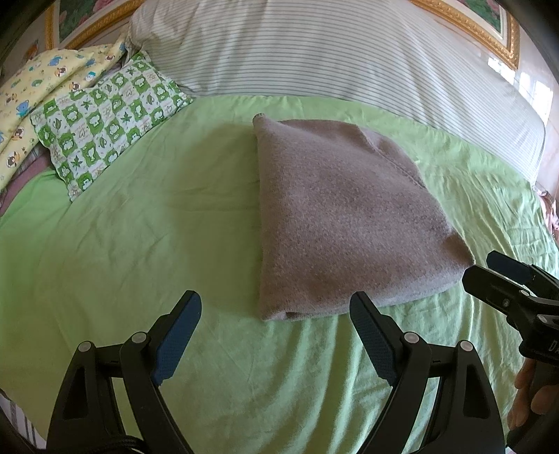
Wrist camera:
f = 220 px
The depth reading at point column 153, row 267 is 21 centimetres.
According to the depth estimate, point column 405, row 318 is 18 centimetres from the camera.
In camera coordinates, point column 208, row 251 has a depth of 22 centimetres.
